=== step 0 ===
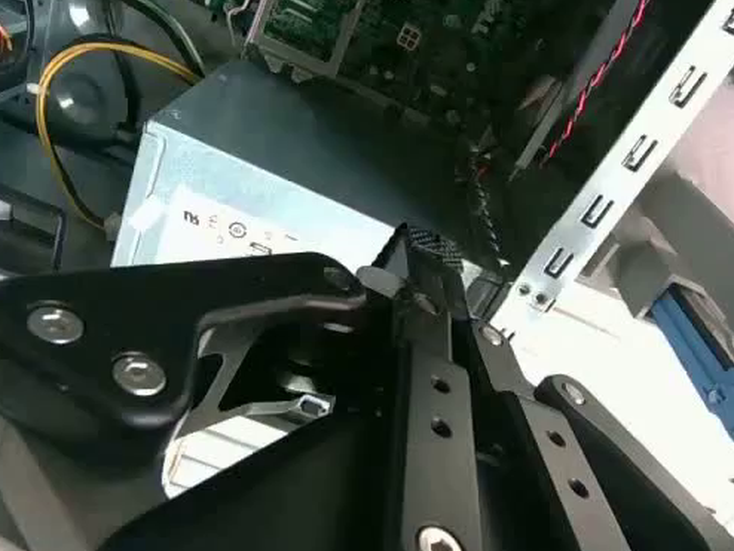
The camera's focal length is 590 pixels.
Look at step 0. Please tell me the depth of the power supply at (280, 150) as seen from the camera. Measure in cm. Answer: The depth is 22.6 centimeters.
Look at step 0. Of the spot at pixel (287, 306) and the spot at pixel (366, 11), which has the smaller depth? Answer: The spot at pixel (287, 306) is closer.
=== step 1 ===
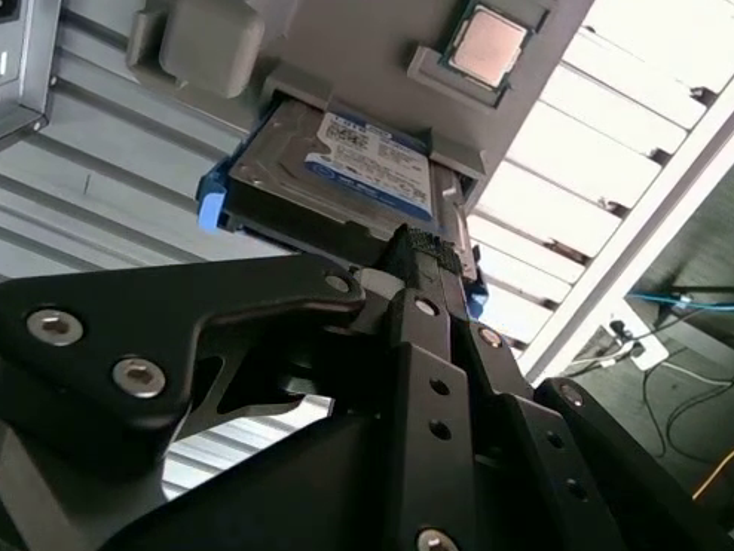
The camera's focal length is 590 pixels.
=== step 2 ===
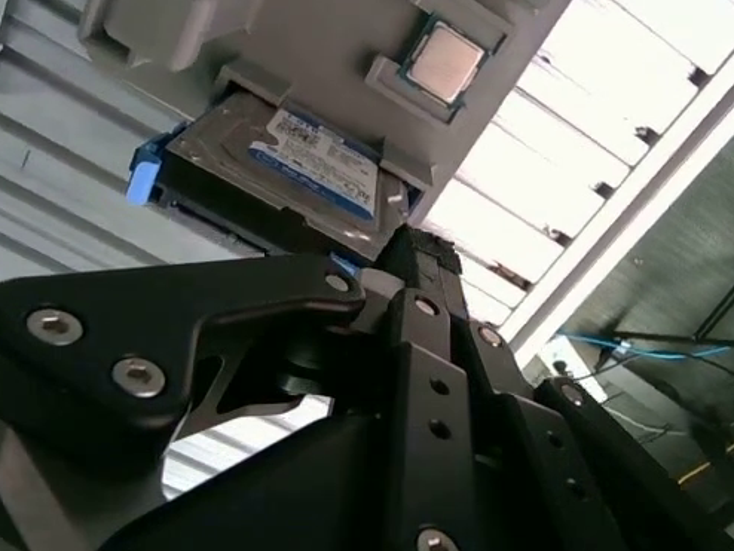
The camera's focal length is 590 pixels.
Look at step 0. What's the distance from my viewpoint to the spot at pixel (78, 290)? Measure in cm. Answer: Roughly 8.1 centimeters.
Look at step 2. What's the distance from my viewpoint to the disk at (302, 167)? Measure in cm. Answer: About 25.9 centimeters.
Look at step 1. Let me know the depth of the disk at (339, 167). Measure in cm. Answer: Close to 25.9 centimeters.
